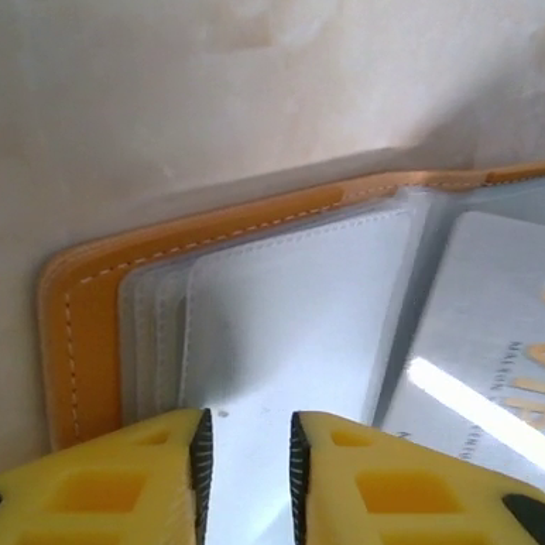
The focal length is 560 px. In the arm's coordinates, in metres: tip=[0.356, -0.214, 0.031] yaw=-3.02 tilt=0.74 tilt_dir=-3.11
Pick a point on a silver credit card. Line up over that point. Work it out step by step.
Silver credit card: pixel (524, 342)
Going straight down, the gripper lands at: (230, 417)
Offset right in the image: about 0.062 m
Offset up in the image: about -0.003 m
Image right, in the arm's axes = (cos(yaw), sin(yaw)) = (cos(-3.02), sin(-3.02)) = (-0.993, -0.121)
Image up, in the arm's axes = (-sin(yaw), cos(yaw)) = (0.121, -0.993)
Move = offset right * image right + offset up * image up = 0.062 * (-0.993, -0.121) + (-0.003) * (0.121, -0.993) = (-0.062, -0.005) m
New position = tip + move = (0.356, -0.214) + (-0.062, -0.005) = (0.294, -0.219) m
Distance to move = sqrt((-0.062)^2 + (-0.005)^2) = 0.062 m
Lined up before moving (within 0.02 m)? 0.062 >= 0.02, so no
